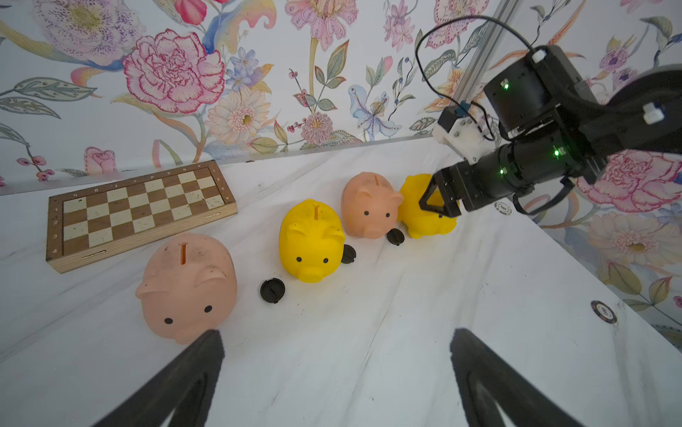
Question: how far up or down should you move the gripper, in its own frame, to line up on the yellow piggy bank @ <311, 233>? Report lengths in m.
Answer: 0.085 m down.

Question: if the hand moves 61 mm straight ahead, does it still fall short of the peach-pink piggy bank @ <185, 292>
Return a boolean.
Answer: True

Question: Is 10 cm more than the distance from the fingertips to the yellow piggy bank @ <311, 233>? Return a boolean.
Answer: False

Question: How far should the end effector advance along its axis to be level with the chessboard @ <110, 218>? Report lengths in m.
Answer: 0.250 m.

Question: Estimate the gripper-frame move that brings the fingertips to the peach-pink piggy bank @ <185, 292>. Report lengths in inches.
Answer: 6.2 in to the left, then 3.8 in down, then 4.8 in forward.

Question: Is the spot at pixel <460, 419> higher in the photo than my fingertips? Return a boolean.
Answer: False.

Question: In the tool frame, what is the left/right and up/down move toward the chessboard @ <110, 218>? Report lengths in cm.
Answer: 34.1 cm to the left, then 8.6 cm down.

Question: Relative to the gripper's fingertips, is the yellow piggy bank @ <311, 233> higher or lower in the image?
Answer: Higher.

